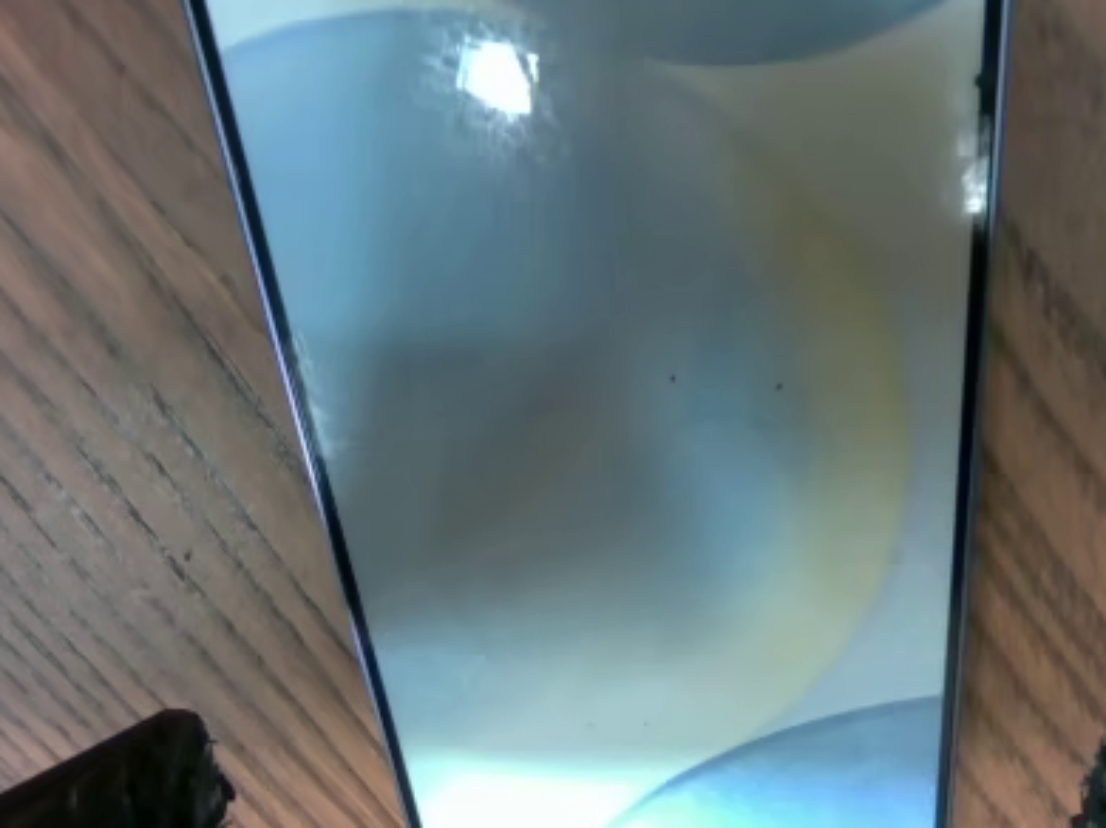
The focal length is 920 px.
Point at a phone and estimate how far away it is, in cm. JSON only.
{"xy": [613, 146], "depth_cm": 9.2}
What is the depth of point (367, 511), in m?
0.108
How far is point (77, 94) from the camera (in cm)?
9.6
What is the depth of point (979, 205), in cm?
9.7
